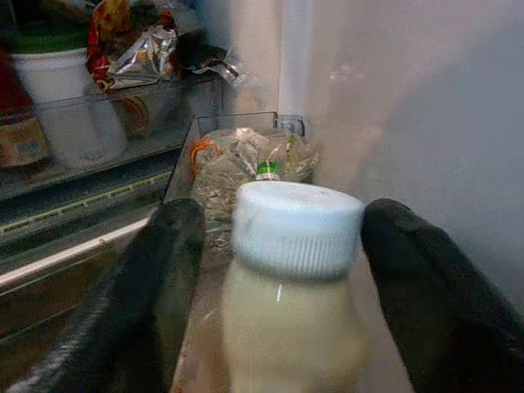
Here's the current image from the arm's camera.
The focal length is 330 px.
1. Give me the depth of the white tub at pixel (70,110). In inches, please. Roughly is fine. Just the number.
16
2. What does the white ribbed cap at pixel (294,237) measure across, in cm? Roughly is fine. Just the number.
3
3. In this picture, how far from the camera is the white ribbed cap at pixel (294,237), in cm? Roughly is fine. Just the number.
8
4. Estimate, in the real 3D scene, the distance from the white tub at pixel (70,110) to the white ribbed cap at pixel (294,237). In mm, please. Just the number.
422
